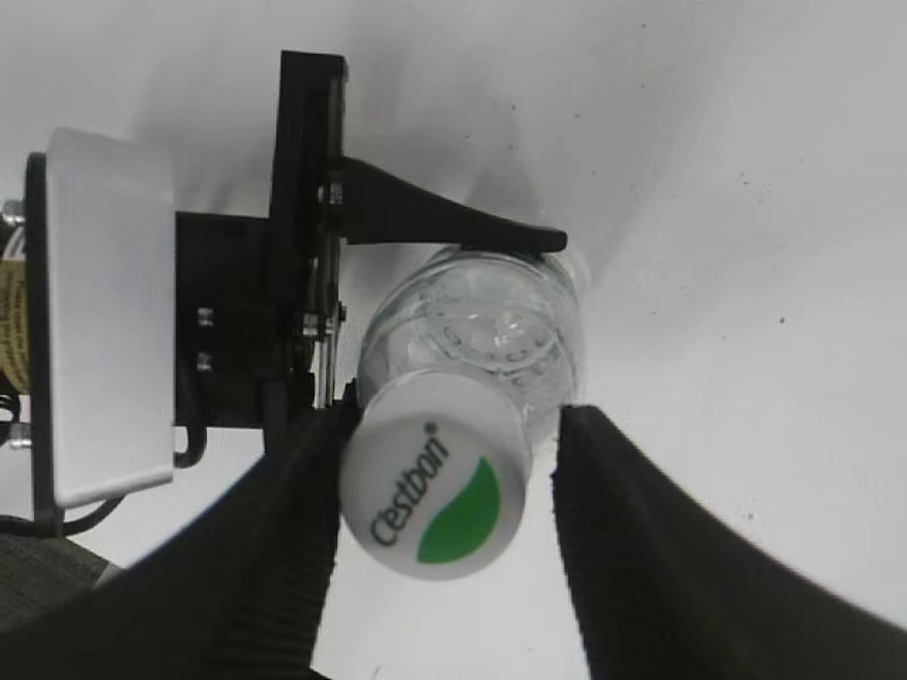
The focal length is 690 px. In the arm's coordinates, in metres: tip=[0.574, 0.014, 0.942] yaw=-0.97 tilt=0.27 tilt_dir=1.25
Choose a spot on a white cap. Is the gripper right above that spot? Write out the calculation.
White cap: pixel (435, 456)
Going straight down, the gripper lands at: (450, 460)
Gap right in the image ≈ -0.001 m
Gap up in the image ≈ 0.004 m
Image right, in the arm's axes = (cos(yaw), sin(yaw)) = (cos(-0.97), sin(-0.97)) = (0.565, -0.825)
Image up, in the arm's axes = (-sin(yaw), cos(yaw)) = (0.825, 0.565)
Move = gap right × image right + gap up × image up = -0.001 × (0.565, -0.825) + 0.004 × (0.825, 0.565) = (0.003, 0.003) m
Target = tip + move = (0.574, 0.014) + (0.003, 0.003) = (0.577, 0.017) m
Distance to move = √(0.003² + 0.003²) = 0.004 m
Lined up (within 0.02 m)? 0.004 < 0.02, so yes
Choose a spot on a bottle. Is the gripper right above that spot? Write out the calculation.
Bottle: pixel (430, 354)
Going straight down, the gripper lands at: (450, 460)
Gap right in the image ≈ -0.012 m
Gap up in the image ≈ 0.006 m
Image right, in the arm's axes = (cos(yaw), sin(yaw)) = (cos(-0.97), sin(-0.97)) = (0.565, -0.825)
Image up, in the arm's axes = (-sin(yaw), cos(yaw)) = (0.825, 0.565)
Move = gap right × image right + gap up × image up = -0.012 × (0.565, -0.825) + 0.006 × (0.825, 0.565) = (-0.002, 0.013) m
Target = tip + move = (0.574, 0.014) + (-0.002, 0.013) = (0.572, 0.027) m
Distance to move = √((-0.002)² + 0.013²) = 0.013 m
Lined up (within 0.02 m)? 0.013 < 0.02, so yes
